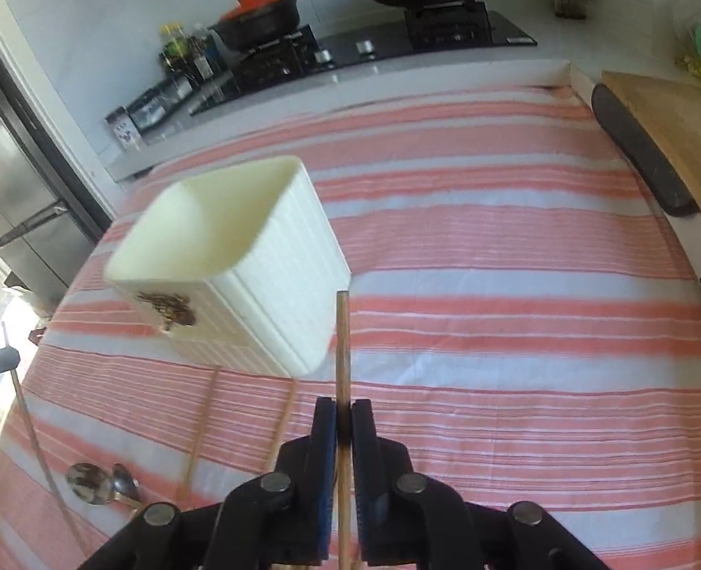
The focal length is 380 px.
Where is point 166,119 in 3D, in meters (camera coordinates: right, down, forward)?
(-0.482, -0.447, 0.839)

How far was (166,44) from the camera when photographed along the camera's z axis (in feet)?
2.92

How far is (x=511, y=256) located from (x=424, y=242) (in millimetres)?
80

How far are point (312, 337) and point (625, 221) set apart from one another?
0.31m

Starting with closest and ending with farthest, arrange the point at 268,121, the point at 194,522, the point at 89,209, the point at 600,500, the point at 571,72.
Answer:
the point at 194,522 < the point at 600,500 < the point at 571,72 < the point at 268,121 < the point at 89,209

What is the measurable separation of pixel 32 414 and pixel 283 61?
2.817ft

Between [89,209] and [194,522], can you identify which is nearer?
[194,522]

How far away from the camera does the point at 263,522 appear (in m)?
0.06

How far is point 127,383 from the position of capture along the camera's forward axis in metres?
0.34

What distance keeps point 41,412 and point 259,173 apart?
16.87 inches

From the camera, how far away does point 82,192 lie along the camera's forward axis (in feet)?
2.45

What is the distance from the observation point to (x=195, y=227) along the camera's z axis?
31.7 cm

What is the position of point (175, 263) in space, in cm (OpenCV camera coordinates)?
(-16.0, -2.2, 31.7)

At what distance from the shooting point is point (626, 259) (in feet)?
0.86

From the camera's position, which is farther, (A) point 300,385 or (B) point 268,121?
(B) point 268,121

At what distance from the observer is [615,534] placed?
14.2 centimetres

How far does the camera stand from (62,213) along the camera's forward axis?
0.82 metres

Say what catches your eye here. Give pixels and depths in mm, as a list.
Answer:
- metal spoon (94, 484): 251 mm
